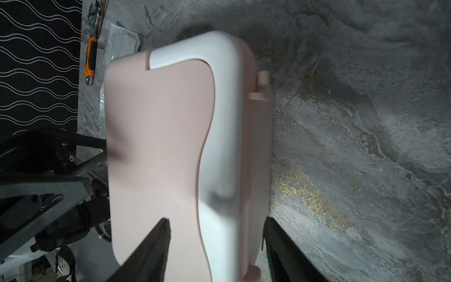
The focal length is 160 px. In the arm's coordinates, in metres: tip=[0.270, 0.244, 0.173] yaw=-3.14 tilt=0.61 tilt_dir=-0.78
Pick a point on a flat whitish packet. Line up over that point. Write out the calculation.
Flat whitish packet: pixel (119, 41)
Going straight down, the gripper lands at: (224, 221)
Offset right in the image ≈ -0.339 m
Offset up in the image ≈ 0.247 m
Image right, in the arm's axes = (cos(yaw), sin(yaw)) = (cos(-3.14), sin(-3.14)) = (-1.000, -0.002)
Image up, in the arm's axes = (-sin(yaw), cos(yaw)) = (0.002, -1.000)
Move = offset right × image right + offset up × image up = -0.339 × (-1.000, -0.002) + 0.247 × (0.002, -1.000) = (0.339, -0.246) m
Target = tip + move = (0.270, 0.244) + (0.339, -0.246) = (0.609, -0.002) m
Distance to move = √(0.339² + (-0.246)²) = 0.419 m
Lined up before moving (within 0.02 m)? 0.419 ≥ 0.02, so no
